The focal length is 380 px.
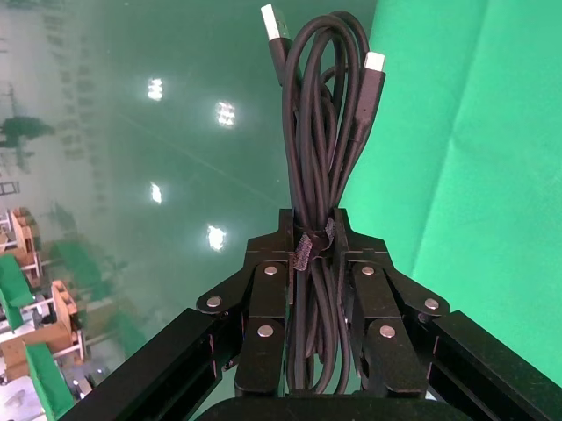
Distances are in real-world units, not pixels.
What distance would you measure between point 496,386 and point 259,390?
0.052 meters

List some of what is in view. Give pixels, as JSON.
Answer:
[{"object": "data cable", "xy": [324, 113]}]

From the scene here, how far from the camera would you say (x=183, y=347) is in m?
0.090

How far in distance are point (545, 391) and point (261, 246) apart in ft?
0.303

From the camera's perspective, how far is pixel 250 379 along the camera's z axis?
8.0 centimetres

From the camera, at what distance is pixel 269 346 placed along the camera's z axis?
3.49 inches

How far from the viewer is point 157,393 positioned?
3.23 inches

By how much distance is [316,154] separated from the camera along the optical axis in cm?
14.8

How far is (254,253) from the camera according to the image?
5.33 inches

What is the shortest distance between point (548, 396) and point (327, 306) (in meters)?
0.085

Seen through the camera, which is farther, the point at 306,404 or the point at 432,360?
the point at 432,360

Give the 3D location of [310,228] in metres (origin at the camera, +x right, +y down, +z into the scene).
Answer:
(0.012, 0.007, 0.156)

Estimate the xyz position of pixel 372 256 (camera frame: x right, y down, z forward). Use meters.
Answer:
(0.032, 0.016, 0.132)

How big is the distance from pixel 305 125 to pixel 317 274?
58 mm

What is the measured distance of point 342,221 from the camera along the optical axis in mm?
151

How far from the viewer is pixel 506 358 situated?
3.38 inches
